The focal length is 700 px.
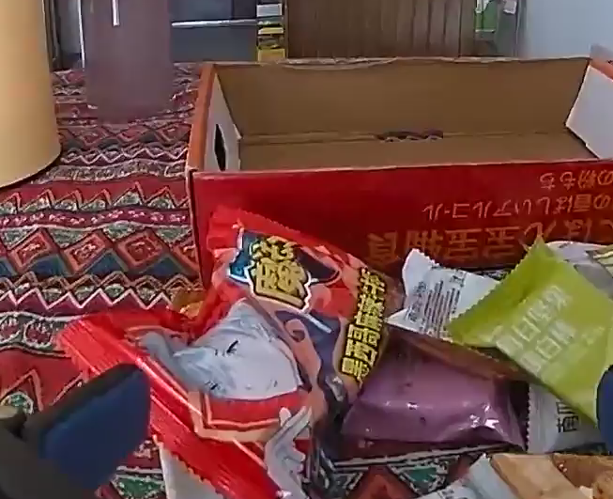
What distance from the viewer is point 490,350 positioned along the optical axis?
0.840 feet

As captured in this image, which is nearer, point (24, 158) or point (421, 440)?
point (421, 440)

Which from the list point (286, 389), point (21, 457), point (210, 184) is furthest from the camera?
point (210, 184)

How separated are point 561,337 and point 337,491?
102 millimetres

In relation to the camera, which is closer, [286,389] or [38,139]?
[286,389]

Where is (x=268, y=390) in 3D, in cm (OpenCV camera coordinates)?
(-1.2, 4.5, 22.0)

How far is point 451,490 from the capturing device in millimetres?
219

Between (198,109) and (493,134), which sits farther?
(493,134)

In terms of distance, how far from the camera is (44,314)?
0.36 metres

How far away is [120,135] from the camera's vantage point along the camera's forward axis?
593 millimetres

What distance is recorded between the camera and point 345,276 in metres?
0.30

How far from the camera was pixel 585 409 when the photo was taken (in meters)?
0.23

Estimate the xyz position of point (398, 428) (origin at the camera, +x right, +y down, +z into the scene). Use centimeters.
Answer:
(3.5, 7.1, 27.1)

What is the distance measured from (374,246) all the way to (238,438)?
17.4cm

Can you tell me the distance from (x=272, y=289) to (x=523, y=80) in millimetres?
376

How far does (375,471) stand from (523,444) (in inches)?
2.34

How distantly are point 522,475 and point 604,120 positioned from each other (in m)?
0.40

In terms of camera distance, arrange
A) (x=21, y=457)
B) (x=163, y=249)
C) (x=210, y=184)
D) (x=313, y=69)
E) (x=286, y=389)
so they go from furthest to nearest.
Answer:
1. (x=313, y=69)
2. (x=163, y=249)
3. (x=210, y=184)
4. (x=286, y=389)
5. (x=21, y=457)

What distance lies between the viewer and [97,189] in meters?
0.50

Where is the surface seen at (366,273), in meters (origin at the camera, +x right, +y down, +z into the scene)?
(0.026, 0.011, 0.310)

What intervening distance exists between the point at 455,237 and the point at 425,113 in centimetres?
22.7

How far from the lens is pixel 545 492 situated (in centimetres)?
20.0

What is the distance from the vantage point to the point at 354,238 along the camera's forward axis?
0.36 meters
